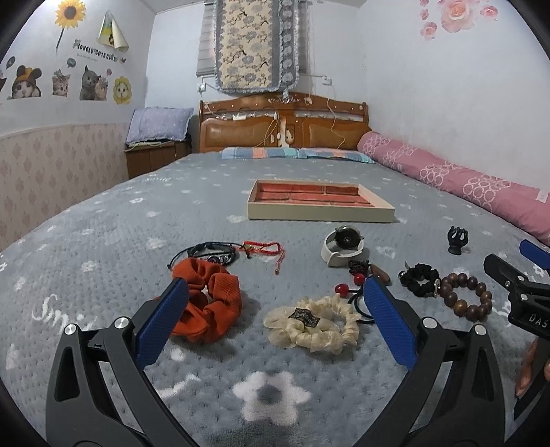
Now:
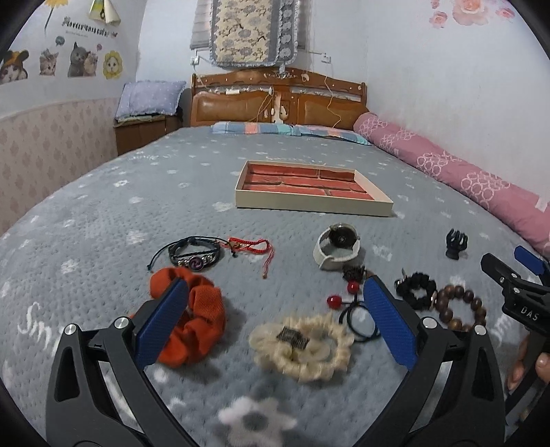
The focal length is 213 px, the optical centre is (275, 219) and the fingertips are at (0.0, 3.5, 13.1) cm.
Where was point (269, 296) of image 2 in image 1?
[281, 288]
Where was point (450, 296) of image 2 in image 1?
[453, 284]
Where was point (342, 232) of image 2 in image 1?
[347, 233]
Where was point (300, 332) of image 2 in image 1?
[311, 312]
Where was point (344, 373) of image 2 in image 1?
[354, 348]
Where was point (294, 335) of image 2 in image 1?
[305, 314]
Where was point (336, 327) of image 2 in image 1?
[344, 306]
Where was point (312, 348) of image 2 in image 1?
[322, 327]
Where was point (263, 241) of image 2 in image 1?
[275, 243]
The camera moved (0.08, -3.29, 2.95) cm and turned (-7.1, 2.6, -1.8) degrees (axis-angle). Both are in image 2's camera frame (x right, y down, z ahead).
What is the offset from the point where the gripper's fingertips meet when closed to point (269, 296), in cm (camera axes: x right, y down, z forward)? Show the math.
Match in image 1: (281, 288)
Lens distortion: small
Without the rotation = (281, 288) rotated by (7.1, -2.6, 1.8) degrees = (270, 260)
Shift in y = 260 - 296 = -36 px
Pixels from centre = 260 - 219 = 41 px
Depth = (focal length × move down - pixels from centre × move ahead) / shift = (213 × (-3.29) - 41 × 2.95) / (-36) = (-700.77 - 120.95) / (-36) = -821.72 / (-36) = 22.8 cm
Right of the camera ≈ -0.7 cm
Down from the camera ≈ 8.6 cm
Offset = (right, down, depth) - fingertips = (-0.7, 8.6, 22.8) - (0.0, 3.5, 13.1) = (-0.7, 5.1, 9.7) cm
Would the fingertips close on that exact spot? no
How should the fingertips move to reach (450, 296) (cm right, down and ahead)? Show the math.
Match in image 1: (453, 284)
Lens distortion: too large to triangulate
Depth ≈ 20.1 cm
Right of the camera ≈ 23.9 cm
Down from the camera ≈ 10.6 cm
Offset = (right, down, depth) - fingertips = (23.9, 10.6, 20.1) - (0.0, 3.5, 13.1) = (23.9, 7.1, 7.0) cm
Would the fingertips close on that exact spot? no
